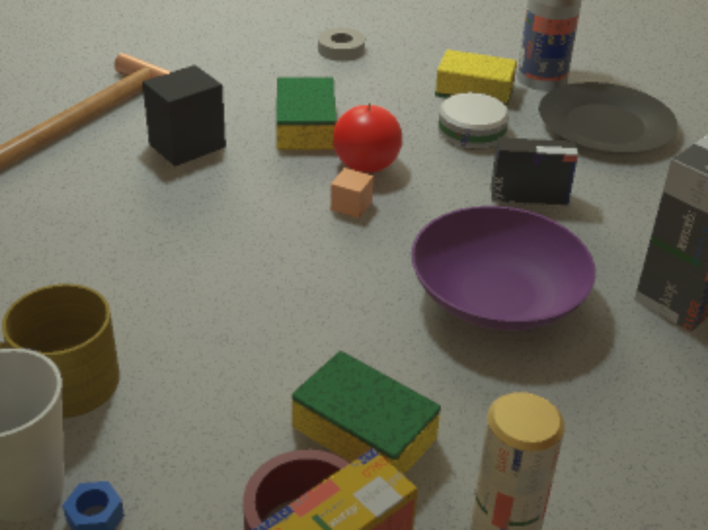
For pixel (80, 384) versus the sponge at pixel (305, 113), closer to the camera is pixel (80, 384).
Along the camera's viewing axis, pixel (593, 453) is thirty-three inches out.
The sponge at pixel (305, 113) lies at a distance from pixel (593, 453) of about twenty-one inches.
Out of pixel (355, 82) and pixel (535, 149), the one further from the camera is pixel (355, 82).
